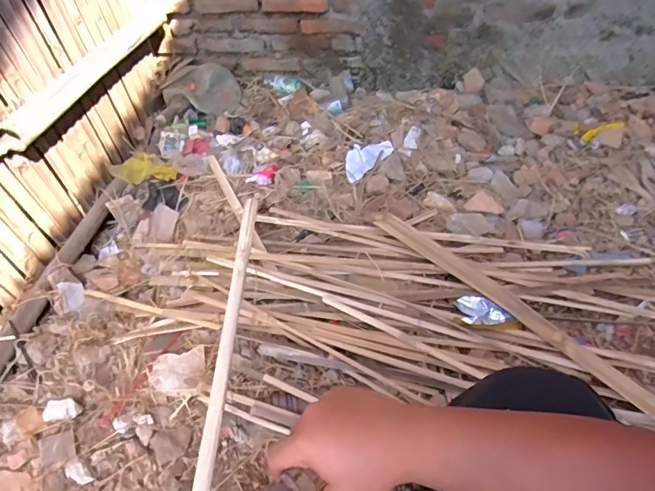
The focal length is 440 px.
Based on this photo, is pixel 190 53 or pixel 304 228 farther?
pixel 190 53

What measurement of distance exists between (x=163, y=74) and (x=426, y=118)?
2.980 ft

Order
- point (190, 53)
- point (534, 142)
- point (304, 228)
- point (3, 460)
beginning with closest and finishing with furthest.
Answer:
1. point (3, 460)
2. point (304, 228)
3. point (534, 142)
4. point (190, 53)

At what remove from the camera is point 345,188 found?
1223 millimetres

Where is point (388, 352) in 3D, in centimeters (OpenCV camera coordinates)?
(12.0, 21.1, 86.4)

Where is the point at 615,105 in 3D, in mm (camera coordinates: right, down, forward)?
(901, -439, 1378)

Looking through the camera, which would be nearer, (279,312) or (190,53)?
(279,312)

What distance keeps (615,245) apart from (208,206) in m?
1.026

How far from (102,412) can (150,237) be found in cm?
45.5

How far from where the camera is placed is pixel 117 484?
765 millimetres

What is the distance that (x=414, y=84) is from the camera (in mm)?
1523

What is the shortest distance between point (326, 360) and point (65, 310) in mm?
592

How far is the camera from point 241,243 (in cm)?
48.8

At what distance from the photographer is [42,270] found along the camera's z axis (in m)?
1.022

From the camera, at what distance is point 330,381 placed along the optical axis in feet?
2.816

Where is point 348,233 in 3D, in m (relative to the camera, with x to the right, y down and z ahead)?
(0.049, -0.029, 1.060)

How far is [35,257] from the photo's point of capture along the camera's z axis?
1.013 meters

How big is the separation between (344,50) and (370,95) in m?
0.169

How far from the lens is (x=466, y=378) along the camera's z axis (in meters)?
0.832

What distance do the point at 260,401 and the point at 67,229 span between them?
68.1 cm

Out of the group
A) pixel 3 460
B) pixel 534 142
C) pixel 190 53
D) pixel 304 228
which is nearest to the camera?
pixel 3 460

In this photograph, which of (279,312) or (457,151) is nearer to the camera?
(279,312)

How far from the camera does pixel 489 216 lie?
1069 millimetres
